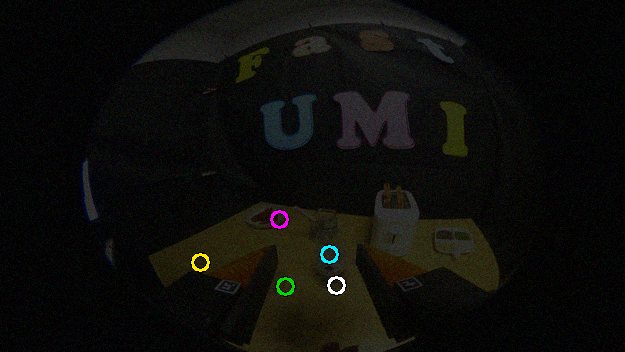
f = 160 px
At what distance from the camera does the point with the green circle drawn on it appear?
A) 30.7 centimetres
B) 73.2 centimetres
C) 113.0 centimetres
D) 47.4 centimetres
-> A)
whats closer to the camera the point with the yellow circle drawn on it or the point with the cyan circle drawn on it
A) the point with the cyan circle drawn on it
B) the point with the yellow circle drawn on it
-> A)
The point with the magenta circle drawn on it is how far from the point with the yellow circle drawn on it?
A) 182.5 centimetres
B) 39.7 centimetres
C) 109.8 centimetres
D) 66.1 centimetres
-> B)
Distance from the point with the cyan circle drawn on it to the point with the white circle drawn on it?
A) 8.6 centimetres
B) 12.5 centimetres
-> B)
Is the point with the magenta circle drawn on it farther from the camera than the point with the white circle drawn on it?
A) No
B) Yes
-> B)
